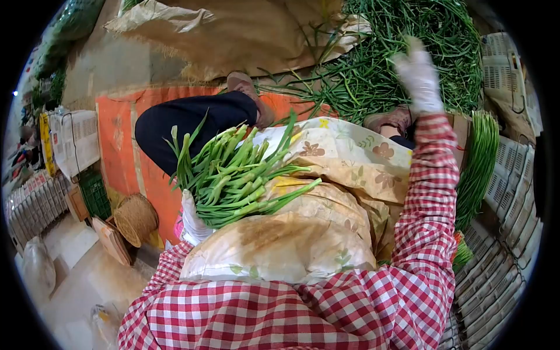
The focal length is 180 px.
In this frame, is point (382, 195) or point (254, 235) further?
point (382, 195)

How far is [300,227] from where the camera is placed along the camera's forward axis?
21.0cm

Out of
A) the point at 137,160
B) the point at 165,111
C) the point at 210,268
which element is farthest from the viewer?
the point at 137,160

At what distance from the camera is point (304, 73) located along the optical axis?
547 mm

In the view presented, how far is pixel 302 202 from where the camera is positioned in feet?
0.92

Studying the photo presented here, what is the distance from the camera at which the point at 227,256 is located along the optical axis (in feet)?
0.62

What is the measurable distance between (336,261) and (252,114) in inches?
19.13

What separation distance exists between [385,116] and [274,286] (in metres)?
0.61

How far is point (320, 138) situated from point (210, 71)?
0.51 metres

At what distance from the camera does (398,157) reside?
0.40 meters

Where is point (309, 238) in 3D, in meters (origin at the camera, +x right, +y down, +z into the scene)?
(0.042, 0.076, 0.209)

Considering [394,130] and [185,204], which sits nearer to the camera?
[185,204]

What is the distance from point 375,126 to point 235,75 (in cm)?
50.4

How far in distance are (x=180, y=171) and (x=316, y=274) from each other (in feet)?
0.81

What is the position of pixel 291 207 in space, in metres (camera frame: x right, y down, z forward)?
(0.027, 0.049, 0.283)

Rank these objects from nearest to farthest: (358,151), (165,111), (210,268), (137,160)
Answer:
(210,268) → (165,111) → (358,151) → (137,160)

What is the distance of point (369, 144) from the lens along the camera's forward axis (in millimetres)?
466

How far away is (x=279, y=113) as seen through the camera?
612 millimetres

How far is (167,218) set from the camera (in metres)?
0.98

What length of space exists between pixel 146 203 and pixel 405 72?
1.31 m

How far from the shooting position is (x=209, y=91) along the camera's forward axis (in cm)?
62.0

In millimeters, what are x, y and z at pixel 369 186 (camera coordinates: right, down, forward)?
(177, 18, 303)
